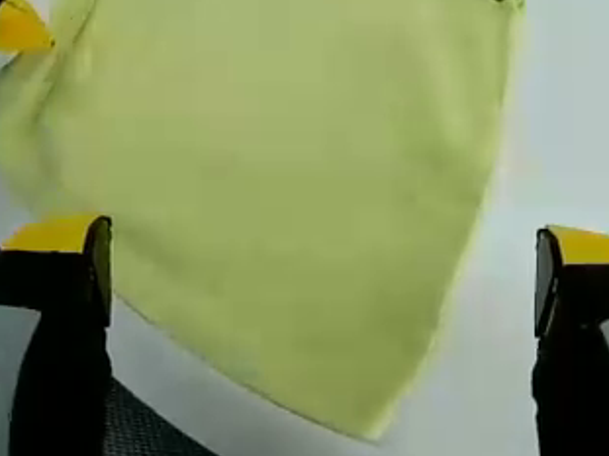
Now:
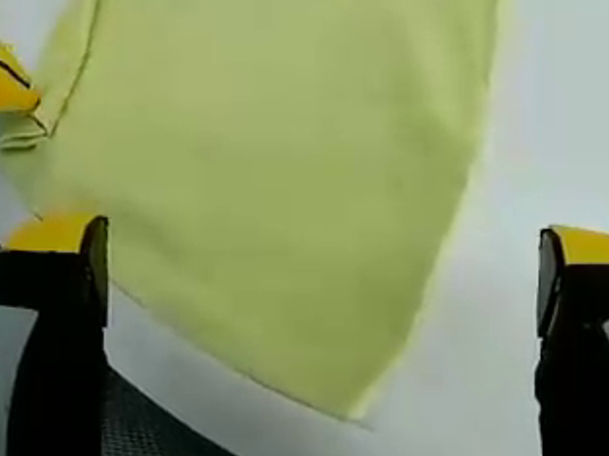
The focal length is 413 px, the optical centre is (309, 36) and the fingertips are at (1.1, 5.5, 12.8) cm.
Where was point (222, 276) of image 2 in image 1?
[228, 290]
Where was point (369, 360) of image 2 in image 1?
[382, 378]
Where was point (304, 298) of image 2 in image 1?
[314, 315]
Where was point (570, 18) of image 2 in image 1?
[582, 37]
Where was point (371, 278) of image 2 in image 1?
[382, 295]
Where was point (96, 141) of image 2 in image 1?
[102, 154]
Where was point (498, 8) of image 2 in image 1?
[511, 29]
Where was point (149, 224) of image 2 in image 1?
[154, 238]
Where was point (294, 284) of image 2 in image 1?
[304, 301]
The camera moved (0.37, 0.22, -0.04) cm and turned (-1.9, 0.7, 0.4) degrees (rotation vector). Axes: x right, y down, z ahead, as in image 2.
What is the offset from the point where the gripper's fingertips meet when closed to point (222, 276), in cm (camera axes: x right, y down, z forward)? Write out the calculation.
Same point in image 1: (228, 290)
Lens distortion: too large to triangulate
Estimated depth ≈ 15.0 cm
Right of the camera ≈ -3.7 cm
Down from the camera ≈ 10.1 cm
From the fingertips = (right, down, depth) - fingertips = (-3.7, 10.1, 15.0) - (1.1, 5.5, 12.8) = (-4.8, 4.6, 2.2) cm
Between the fingers? no
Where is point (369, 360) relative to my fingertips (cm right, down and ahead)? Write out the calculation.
Same point in image 1: (382, 378)
Lens distortion: too large to triangulate
Estimated depth ≈ 11.7 cm
Right of the camera ≈ 2.2 cm
Down from the camera ≈ 12.0 cm
From the fingertips = (right, down, depth) - fingertips = (2.2, 12.0, 11.7) - (1.1, 5.5, 12.8) = (1.1, 6.5, -1.1) cm
Between the fingers? no
